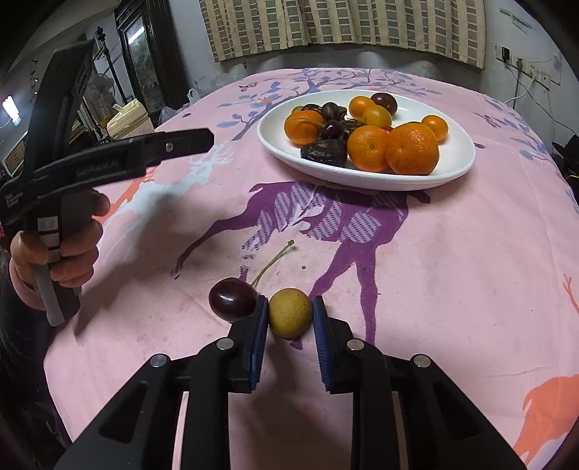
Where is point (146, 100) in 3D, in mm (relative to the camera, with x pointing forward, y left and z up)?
(1240, 1179, 1196)

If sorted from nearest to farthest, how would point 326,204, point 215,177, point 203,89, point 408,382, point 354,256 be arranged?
point 408,382 < point 354,256 < point 326,204 < point 215,177 < point 203,89

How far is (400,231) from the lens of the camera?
153 mm

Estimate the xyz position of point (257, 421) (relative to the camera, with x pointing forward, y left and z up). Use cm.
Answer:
(9.3, 1.8, -9.5)

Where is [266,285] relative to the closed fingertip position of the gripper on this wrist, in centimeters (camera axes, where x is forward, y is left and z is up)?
(1.9, 1.7, 1.0)

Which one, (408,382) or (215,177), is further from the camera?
(215,177)

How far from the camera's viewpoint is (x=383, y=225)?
15.9 centimetres

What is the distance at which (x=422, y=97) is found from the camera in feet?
1.082

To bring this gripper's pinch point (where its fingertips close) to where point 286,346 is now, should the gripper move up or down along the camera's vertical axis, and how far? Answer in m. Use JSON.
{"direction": "down", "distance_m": 0.021}

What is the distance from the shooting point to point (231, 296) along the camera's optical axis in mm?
122

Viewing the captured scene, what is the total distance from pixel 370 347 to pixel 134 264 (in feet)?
0.703

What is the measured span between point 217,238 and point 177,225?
0.190ft

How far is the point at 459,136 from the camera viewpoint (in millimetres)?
186

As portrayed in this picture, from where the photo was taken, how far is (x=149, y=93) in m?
1.168

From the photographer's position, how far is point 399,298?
125 millimetres

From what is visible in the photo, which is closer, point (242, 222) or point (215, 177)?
point (242, 222)

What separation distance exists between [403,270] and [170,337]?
0.546 ft

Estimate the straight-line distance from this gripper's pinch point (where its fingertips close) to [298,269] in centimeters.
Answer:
3.1

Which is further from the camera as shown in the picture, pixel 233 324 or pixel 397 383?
pixel 233 324

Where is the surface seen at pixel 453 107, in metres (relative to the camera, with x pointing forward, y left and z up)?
(0.299, -0.338, 0.289)

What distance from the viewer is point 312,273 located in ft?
0.484

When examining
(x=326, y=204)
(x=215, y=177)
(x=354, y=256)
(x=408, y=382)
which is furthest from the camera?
(x=215, y=177)

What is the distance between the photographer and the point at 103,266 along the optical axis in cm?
19.0

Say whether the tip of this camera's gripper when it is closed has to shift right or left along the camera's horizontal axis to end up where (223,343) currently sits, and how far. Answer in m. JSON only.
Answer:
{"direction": "left", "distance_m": 0.027}

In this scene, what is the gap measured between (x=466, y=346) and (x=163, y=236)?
265 mm

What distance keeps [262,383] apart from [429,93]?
23.65 inches

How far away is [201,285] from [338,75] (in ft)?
1.952
